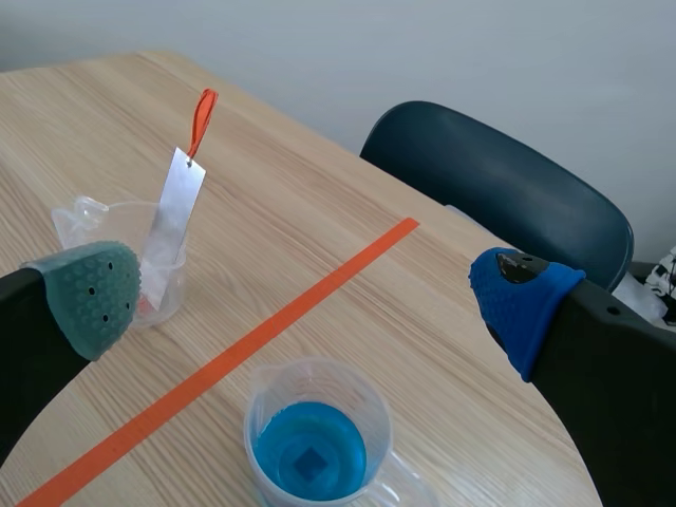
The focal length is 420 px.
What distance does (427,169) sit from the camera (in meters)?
0.672

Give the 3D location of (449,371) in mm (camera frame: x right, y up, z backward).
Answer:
(102, -117, -403)

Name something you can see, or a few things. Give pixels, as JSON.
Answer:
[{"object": "blue beaker", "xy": [265, 406]}]

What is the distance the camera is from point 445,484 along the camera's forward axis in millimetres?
326

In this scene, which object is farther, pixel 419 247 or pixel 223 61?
pixel 223 61

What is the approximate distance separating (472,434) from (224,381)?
22.1 cm

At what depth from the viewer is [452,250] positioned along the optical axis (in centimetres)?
53.7

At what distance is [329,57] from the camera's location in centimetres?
107.2

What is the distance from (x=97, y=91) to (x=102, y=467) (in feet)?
2.012

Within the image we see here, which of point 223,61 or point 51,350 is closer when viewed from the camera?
point 51,350

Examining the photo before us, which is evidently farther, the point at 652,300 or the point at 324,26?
the point at 652,300

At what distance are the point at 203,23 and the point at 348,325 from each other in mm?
960

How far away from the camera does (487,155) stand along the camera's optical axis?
0.630 metres

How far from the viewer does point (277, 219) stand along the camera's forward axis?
0.523 meters

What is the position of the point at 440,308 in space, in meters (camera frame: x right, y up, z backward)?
(0.107, -0.064, -0.460)

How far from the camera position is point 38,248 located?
16.62 inches

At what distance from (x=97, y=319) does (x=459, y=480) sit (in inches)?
12.88

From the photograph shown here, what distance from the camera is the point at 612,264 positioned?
1.760 ft
